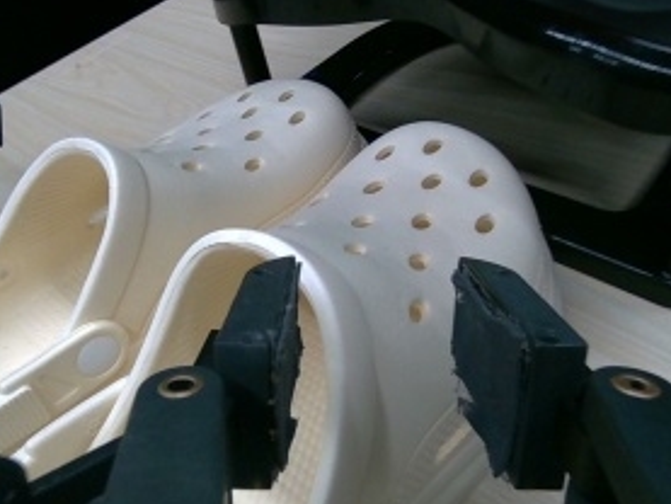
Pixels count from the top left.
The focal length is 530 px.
Identify whichever of the point at 492,376 and the point at 572,282 lies farther from the camera. -> The point at 572,282 is further.
Range to the point at 391,413 in cm? -> 13.7 centimetres or so.
Which is nearer to us in this shot, the point at 178,243 or the point at 568,73? -> The point at 568,73 is the nearer one.
What depth does the camera see the point at 35,338 at in cm? -> Roughly 21.9 centimetres from the viewpoint.
